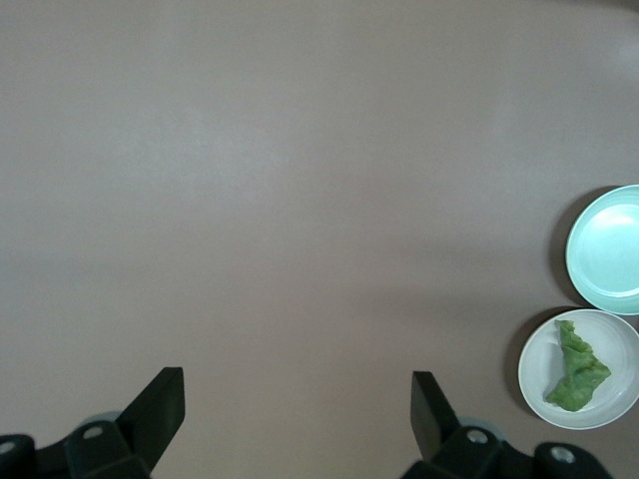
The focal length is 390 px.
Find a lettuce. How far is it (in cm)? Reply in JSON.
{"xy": [576, 368], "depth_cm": 59.6}
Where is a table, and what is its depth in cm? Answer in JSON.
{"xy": [298, 404], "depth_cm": 64.2}
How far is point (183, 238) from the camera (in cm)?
61.1
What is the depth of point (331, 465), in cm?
65.4
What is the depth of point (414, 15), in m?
0.56
